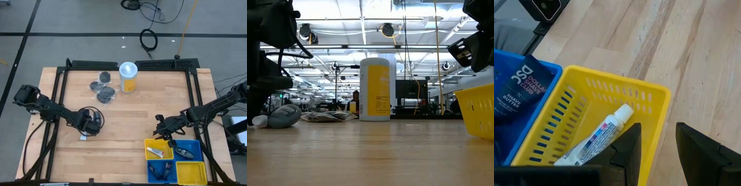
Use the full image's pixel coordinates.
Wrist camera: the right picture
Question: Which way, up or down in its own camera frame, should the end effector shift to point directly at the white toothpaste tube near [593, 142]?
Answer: Down.

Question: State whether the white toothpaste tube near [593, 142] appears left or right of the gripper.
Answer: Left.

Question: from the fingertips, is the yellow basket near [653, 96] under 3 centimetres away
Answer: No.

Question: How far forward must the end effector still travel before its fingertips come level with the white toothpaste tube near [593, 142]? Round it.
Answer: 6 centimetres.

